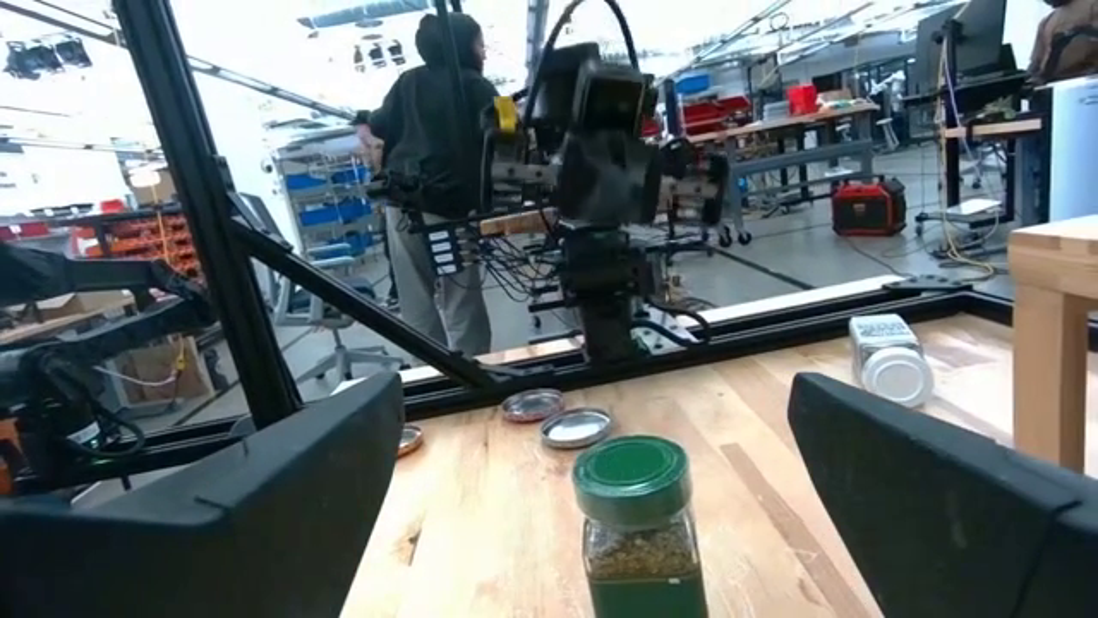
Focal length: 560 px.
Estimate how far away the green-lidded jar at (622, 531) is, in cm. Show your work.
True size ≈ 4.1 cm
Edges: (583, 536), (694, 523)
Apparent size = √((694 − 583)² + (536 − 523)²) = 112 px
Depth = focal length × true size ÷ apparent size = 560 × 4.1 ÷ 112 = 20.5 cm
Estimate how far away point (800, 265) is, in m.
3.633
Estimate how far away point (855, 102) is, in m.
4.174
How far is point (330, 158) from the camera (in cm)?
439.8
